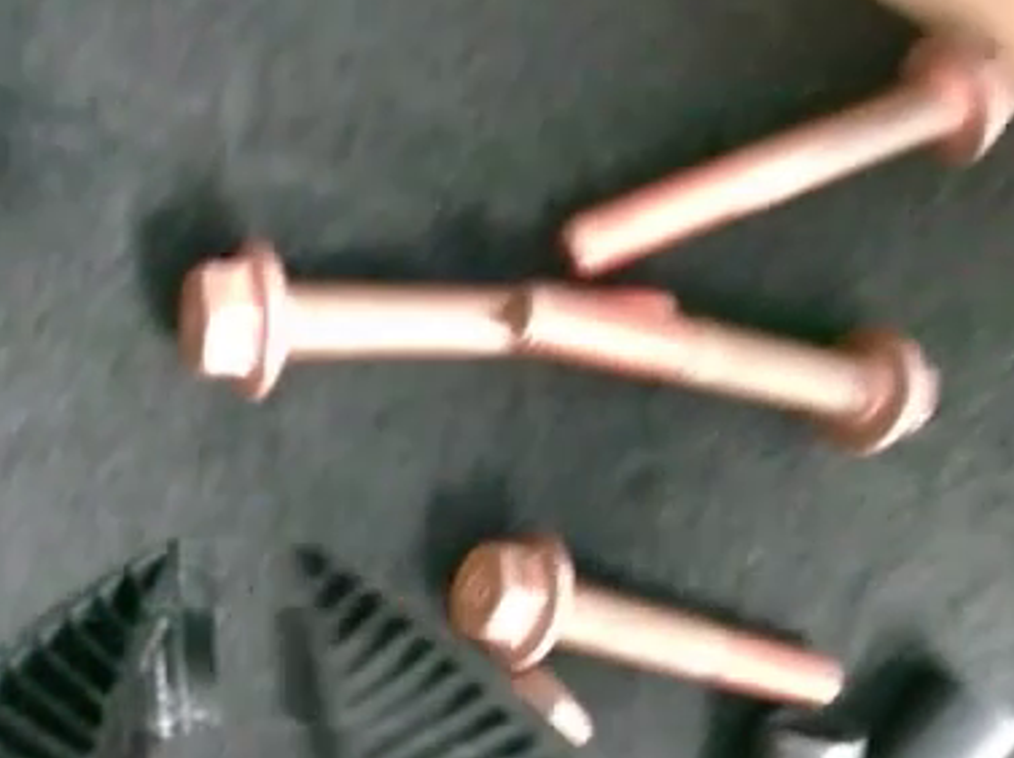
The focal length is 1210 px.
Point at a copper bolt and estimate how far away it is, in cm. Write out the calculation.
Position in the image: (958, 95)
Edges: (638, 257), (1010, 69)
Span in pixels = sqrt((1010 - 638)**2 + (257 - 69)**2) = 417 px
Real span ~ 6.4 cm
Depth = focal length * real span / span in pixels = 1210 * 6.4 / 417 = 18.6 cm
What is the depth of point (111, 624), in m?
0.116
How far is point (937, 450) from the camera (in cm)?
19.5
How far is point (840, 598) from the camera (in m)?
0.195
